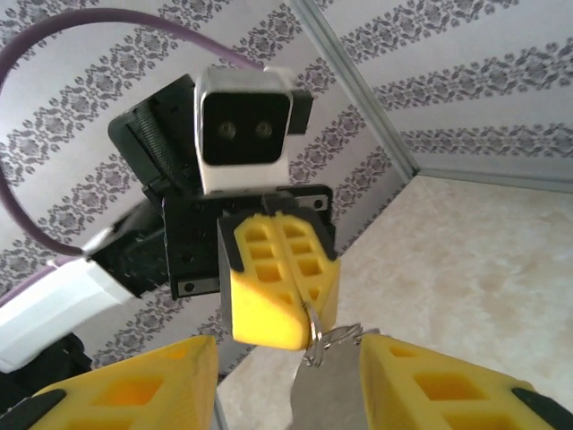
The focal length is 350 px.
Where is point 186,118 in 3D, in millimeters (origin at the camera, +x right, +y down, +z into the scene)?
(-68, -68, 240)

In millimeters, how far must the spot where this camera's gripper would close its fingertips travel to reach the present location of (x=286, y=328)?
46

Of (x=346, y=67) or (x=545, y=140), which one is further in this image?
(x=346, y=67)

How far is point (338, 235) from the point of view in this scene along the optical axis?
927mm

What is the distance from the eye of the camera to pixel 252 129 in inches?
6.80

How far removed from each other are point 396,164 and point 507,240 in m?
0.414

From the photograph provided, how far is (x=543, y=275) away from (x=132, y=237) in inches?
21.35

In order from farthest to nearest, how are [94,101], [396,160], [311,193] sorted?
[396,160] → [94,101] → [311,193]

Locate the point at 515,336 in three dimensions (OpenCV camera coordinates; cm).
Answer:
(30.6, 15.7, 46.6)

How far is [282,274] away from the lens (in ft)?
0.496

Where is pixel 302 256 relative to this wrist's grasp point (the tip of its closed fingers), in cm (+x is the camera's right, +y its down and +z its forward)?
(0.6, -1.8, 6.7)

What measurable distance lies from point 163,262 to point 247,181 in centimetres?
12.3

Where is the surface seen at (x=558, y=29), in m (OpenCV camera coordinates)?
(0.350, -0.245, 0.451)

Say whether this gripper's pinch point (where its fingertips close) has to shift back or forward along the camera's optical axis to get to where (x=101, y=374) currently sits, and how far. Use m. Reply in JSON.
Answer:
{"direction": "back", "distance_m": 0.023}

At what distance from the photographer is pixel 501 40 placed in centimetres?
51.4

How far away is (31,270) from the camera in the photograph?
67.7cm

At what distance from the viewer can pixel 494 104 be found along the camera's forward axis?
1.987 feet

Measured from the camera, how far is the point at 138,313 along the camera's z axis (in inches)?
30.26

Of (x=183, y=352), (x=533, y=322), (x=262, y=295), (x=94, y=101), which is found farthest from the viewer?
(x=94, y=101)

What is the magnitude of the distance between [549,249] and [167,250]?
0.565 meters

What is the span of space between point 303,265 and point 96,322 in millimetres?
739

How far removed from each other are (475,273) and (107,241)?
1.788 feet

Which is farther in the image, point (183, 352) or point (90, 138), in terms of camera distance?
point (90, 138)

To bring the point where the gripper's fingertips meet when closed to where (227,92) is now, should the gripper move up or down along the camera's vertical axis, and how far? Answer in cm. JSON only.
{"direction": "up", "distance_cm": 9.1}

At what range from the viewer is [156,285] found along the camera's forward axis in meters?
0.291

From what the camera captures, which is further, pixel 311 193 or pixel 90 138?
pixel 90 138

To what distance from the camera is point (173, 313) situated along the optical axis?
0.797m
